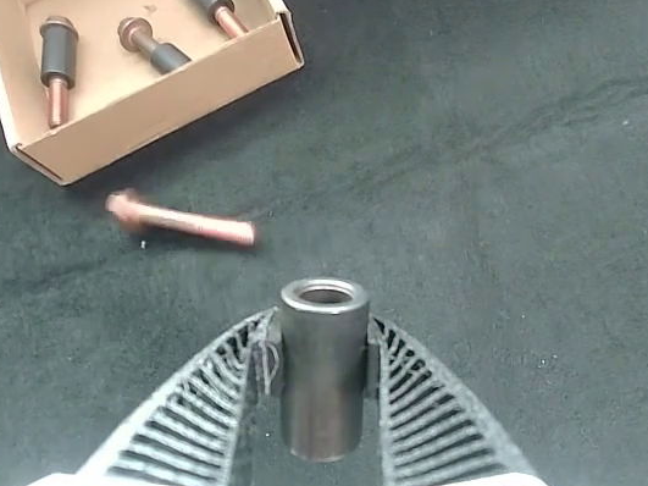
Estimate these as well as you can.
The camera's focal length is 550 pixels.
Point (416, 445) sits 9.0cm from the camera.
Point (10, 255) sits 32.2cm from the camera.
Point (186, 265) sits 29.1cm from the camera.
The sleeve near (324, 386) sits 12.1cm from the camera.
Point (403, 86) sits 30.1cm from the camera.
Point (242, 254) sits 28.5cm from the camera.
